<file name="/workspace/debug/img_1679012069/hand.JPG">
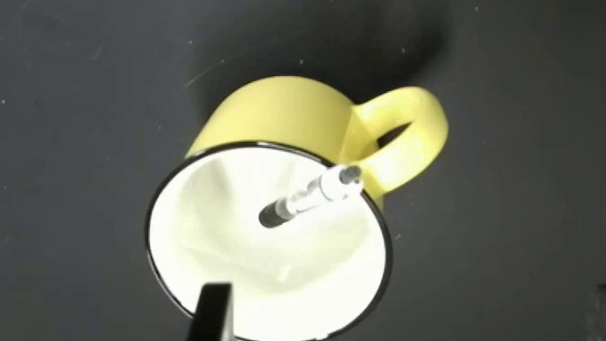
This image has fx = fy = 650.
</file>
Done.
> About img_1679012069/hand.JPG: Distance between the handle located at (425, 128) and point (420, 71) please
around 6.6 cm
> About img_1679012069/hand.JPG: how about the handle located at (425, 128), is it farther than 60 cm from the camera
no
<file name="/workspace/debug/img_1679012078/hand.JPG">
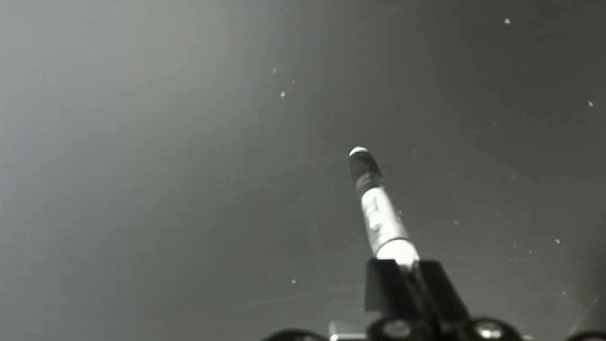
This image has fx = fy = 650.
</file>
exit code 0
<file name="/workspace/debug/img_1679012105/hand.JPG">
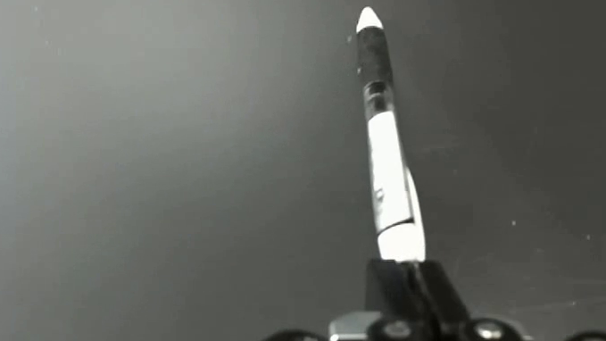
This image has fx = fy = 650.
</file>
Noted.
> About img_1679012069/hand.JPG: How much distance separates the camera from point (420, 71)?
around 30.8 cm
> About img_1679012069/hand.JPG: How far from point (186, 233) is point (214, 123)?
around 5.1 cm
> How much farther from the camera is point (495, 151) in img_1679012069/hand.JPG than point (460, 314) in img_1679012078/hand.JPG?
18.6 cm
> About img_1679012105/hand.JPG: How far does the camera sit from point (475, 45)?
around 26.9 cm
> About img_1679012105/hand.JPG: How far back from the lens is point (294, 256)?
around 25.7 cm
